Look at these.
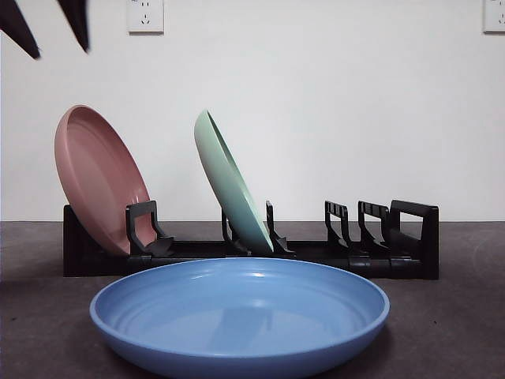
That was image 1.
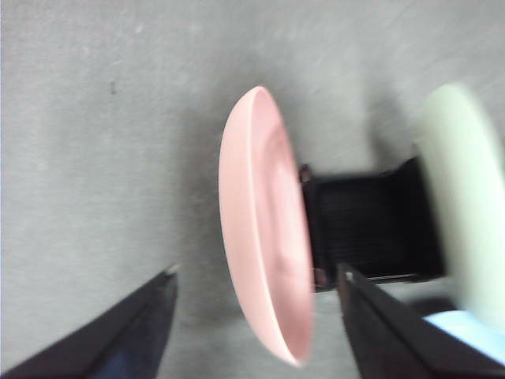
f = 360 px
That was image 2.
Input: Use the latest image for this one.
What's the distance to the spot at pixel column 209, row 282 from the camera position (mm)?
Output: 355
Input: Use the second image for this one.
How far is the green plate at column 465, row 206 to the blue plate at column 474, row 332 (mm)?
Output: 211
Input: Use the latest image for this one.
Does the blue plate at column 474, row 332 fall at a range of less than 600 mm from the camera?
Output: yes
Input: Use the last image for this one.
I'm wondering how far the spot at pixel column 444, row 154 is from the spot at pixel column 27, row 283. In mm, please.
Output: 370
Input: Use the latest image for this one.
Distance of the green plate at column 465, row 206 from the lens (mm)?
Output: 210
